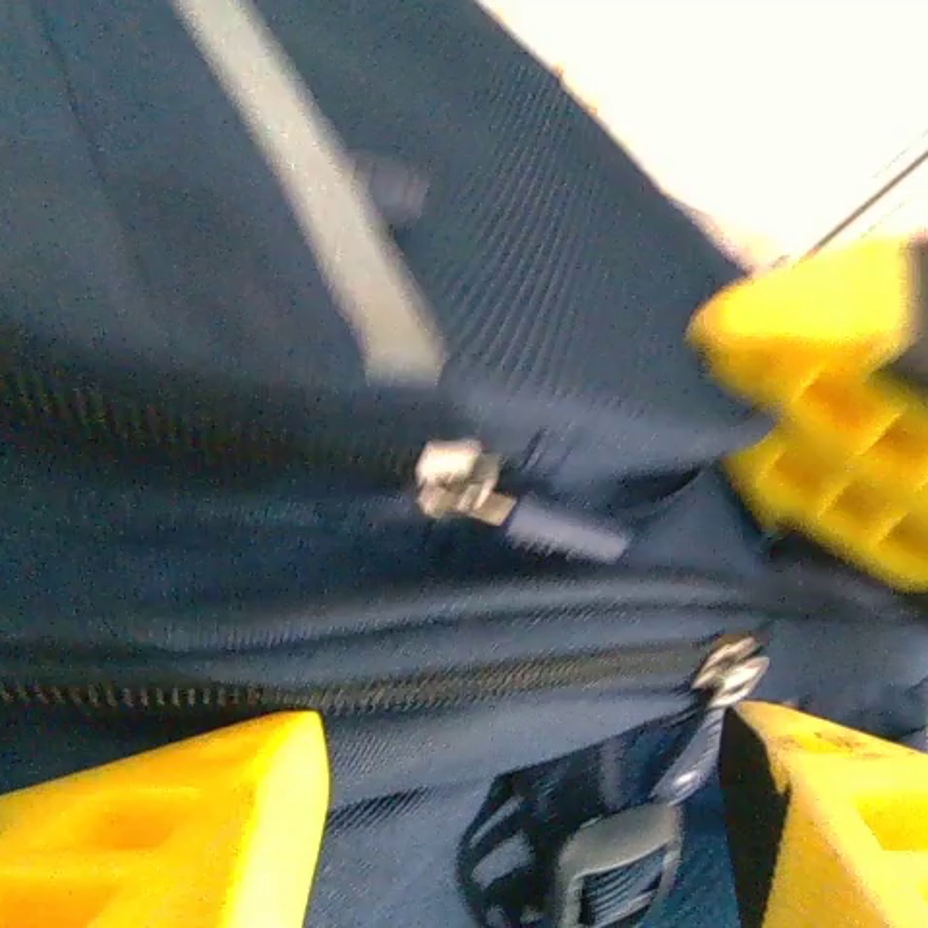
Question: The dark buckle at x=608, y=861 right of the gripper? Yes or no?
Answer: Yes.

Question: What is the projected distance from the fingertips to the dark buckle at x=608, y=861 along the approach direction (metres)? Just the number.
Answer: 0.022

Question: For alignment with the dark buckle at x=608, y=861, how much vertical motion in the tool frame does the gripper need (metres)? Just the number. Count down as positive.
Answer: +0.051

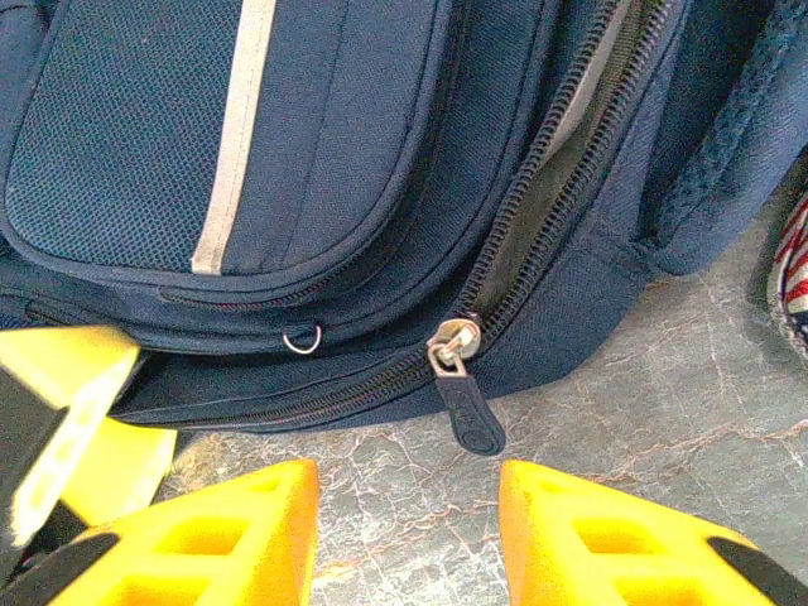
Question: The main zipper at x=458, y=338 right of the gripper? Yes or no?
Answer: Yes.

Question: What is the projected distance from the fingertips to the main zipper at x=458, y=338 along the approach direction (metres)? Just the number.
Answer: 0.035

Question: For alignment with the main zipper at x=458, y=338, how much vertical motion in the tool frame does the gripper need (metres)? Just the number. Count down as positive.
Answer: -0.011

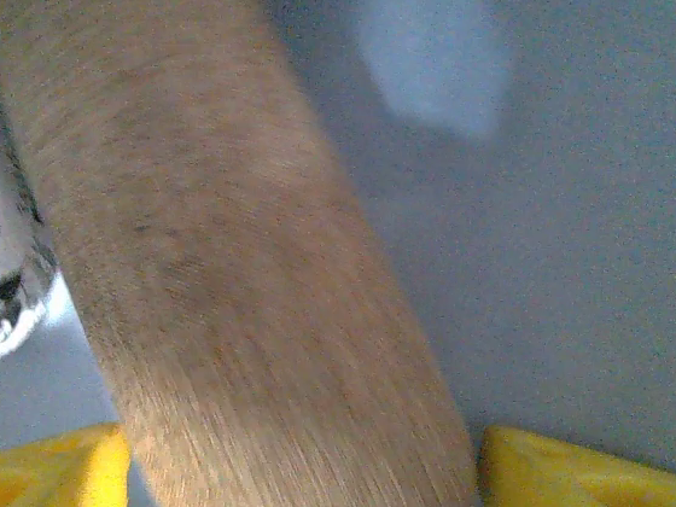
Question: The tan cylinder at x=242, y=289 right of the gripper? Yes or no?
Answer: No.

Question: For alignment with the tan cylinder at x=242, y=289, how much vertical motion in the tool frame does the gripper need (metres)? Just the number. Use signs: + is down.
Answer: -0.034

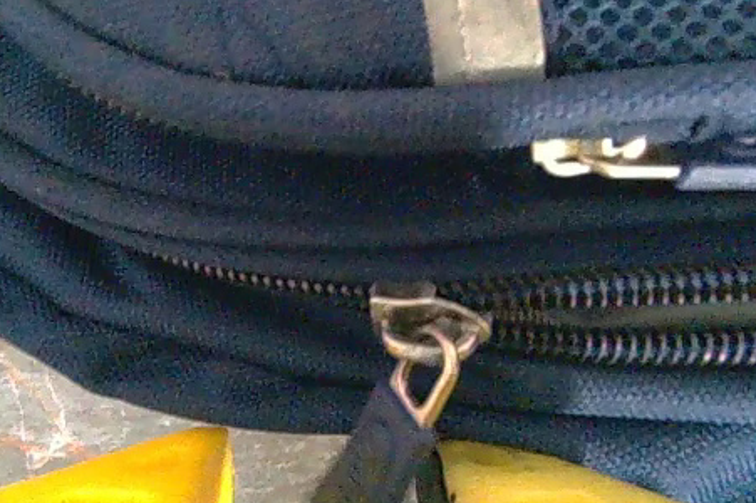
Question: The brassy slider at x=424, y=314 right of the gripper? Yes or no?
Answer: Yes.

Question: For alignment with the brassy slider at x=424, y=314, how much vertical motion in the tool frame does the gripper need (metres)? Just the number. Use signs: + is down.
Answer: -0.028

